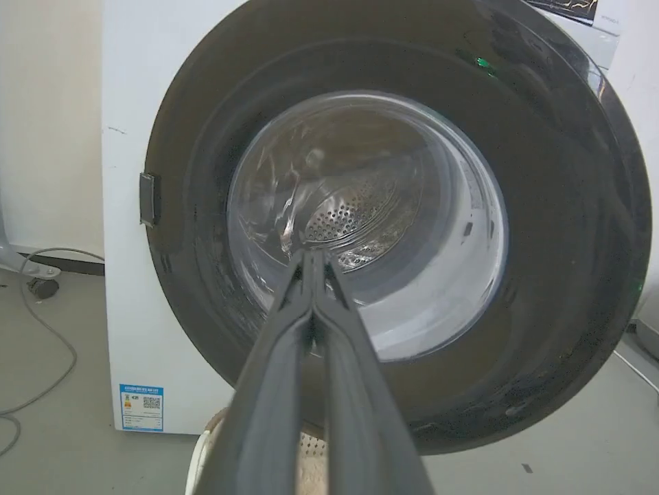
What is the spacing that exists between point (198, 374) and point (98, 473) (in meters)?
0.240

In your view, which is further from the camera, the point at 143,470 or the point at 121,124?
the point at 143,470

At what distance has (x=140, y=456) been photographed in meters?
0.578

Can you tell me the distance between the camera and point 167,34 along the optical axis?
1.140 feet

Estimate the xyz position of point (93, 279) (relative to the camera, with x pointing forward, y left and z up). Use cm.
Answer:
(99.3, 71.6, -9.8)

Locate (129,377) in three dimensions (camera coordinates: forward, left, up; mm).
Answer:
(531, 321, -210)

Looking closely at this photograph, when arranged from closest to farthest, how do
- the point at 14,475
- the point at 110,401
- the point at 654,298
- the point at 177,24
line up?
1. the point at 177,24
2. the point at 14,475
3. the point at 110,401
4. the point at 654,298

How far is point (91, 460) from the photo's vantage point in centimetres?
55.2

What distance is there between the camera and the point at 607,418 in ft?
2.982

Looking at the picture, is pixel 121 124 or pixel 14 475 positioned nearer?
pixel 121 124

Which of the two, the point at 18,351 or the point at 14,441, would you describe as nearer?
the point at 14,441

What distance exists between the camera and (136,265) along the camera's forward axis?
45.2cm

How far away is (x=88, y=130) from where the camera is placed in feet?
2.771

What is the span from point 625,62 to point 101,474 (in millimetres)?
1561

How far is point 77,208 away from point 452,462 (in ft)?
3.737

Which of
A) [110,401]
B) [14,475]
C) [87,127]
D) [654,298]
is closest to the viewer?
[14,475]

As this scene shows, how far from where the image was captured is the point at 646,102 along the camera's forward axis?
3.198 feet

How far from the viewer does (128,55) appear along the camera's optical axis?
350mm

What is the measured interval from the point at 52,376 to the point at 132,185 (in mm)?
554

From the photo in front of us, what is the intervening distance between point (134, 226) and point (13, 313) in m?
0.688

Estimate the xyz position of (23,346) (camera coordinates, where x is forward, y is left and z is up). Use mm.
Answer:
(724, 691, -224)

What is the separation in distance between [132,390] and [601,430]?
43.78 inches

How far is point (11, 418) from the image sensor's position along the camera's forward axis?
57.9 cm
